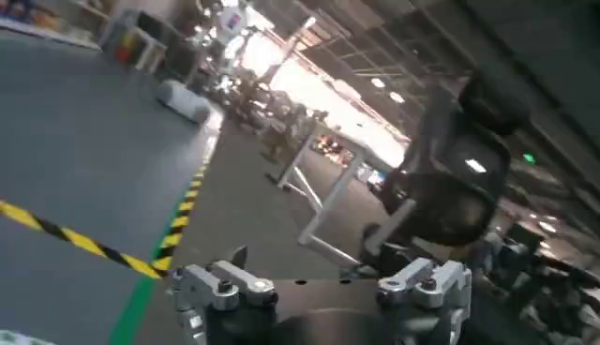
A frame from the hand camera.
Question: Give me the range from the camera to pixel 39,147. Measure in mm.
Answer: 1248 mm, roughly.

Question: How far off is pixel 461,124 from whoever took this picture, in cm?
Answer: Around 108.2 cm.

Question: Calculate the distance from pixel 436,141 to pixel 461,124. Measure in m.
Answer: About 0.127 m, straight-line.

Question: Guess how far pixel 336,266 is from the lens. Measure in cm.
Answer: Roughly 215.7 cm.

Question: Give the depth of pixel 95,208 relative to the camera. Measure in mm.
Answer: Approximately 1116 mm.

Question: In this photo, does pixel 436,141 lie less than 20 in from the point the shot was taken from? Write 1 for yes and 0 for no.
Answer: 0

